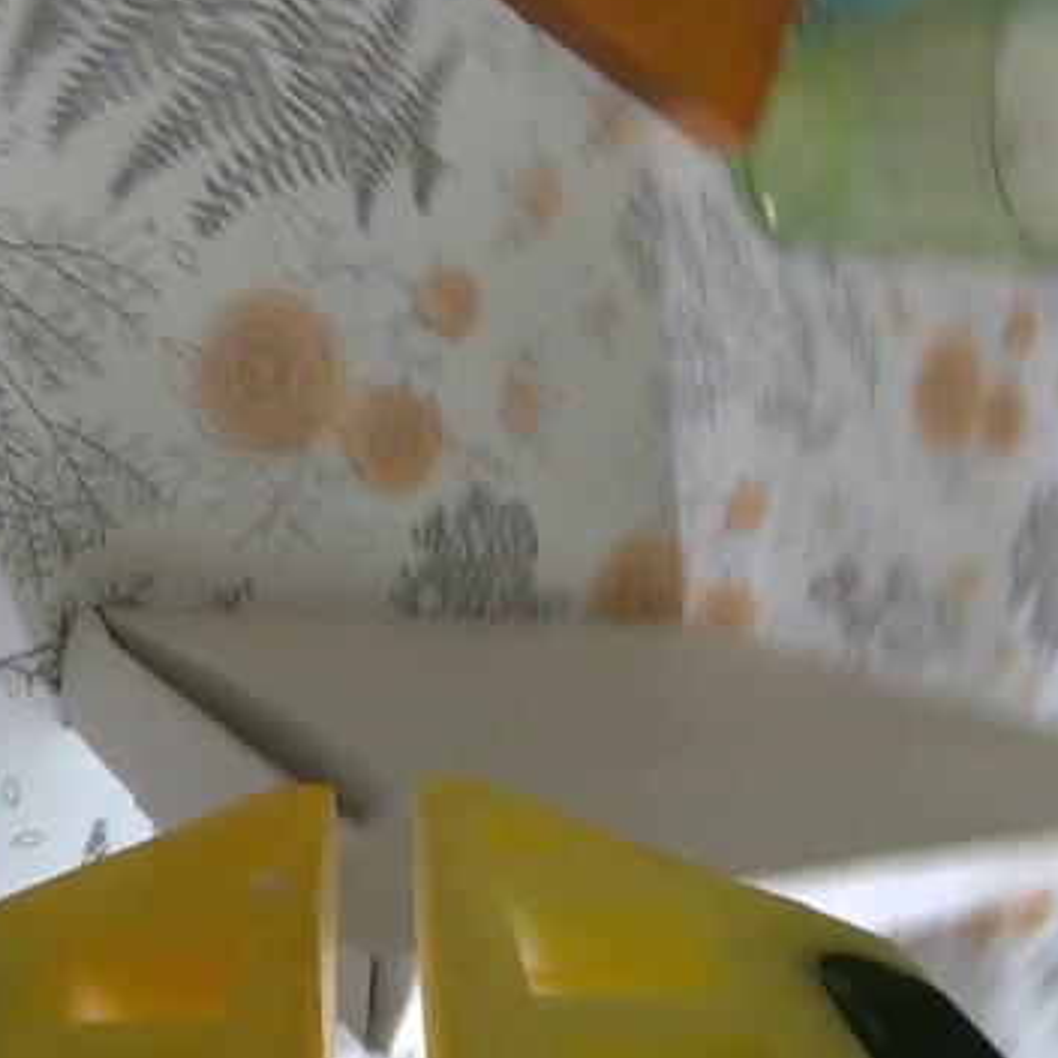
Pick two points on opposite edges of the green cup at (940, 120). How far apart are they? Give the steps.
Physical size ≈ 6.6 cm
Edges: (940, 4), (940, 253)
Apparent size = 253 − 4 = 249 px
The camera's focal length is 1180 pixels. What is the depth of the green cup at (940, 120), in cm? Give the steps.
Depth = focal length × physical size / apparent size = 1180 × 6.6 / 249 = 31.3 cm
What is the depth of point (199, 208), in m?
0.275
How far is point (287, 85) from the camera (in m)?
0.285
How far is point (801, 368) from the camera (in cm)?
39.7
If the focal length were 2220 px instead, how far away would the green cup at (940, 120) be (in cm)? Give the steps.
Depth = focal length × physical size / apparent size = 2220 × 6.6 / 249 = 58.8 cm
